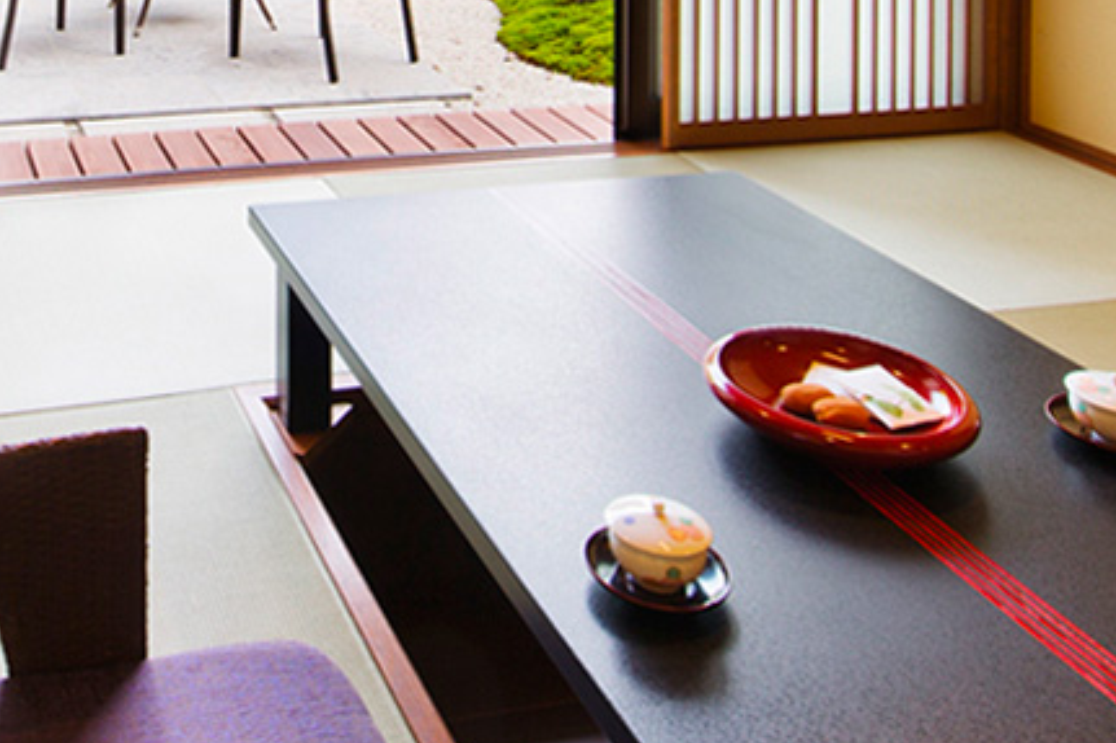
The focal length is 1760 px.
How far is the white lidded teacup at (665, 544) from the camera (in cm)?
171.0
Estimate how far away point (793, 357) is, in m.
2.123
